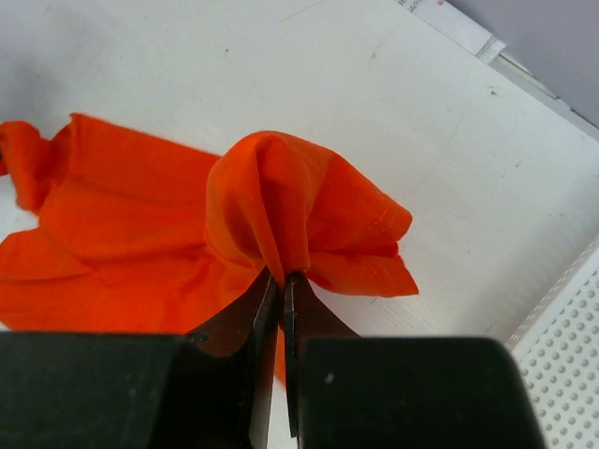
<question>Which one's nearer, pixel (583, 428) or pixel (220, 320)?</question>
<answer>pixel (220, 320)</answer>
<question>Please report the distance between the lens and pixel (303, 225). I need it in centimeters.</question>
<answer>13.2 cm</answer>
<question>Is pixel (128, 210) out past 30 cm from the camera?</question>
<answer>yes</answer>
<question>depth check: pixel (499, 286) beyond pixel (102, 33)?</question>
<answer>no</answer>
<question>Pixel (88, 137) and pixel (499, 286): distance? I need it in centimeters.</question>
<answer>48.9 cm</answer>
